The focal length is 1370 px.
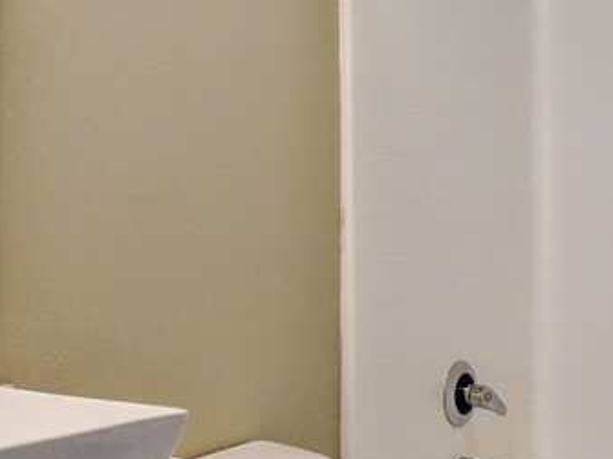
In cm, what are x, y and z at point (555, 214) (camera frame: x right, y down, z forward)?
(57, -3, 315)

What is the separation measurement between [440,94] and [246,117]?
0.62 metres

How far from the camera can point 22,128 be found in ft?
6.17

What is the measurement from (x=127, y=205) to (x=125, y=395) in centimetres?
29

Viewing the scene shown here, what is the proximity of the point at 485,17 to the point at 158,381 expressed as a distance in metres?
1.24

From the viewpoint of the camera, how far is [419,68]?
275cm

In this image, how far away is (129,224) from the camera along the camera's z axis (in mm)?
2063

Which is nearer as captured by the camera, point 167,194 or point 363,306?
point 167,194

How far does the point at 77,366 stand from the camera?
1974mm

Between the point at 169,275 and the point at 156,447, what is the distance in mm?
764

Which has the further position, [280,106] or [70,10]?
[280,106]

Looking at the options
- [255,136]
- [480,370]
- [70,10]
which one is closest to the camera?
[70,10]

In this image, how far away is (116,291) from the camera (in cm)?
204

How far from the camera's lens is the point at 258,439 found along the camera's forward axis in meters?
2.36

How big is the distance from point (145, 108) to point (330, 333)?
65cm

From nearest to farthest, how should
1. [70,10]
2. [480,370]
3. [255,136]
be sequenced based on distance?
[70,10] → [255,136] → [480,370]

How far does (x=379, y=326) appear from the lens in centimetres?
262

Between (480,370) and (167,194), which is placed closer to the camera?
(167,194)

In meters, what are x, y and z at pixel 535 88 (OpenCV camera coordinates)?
(0.52, -0.32, 3.14)

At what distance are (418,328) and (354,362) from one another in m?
0.22

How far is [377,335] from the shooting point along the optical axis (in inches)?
103

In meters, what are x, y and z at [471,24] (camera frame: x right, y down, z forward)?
(0.35, -0.44, 2.91)

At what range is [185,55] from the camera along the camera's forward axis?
7.11ft
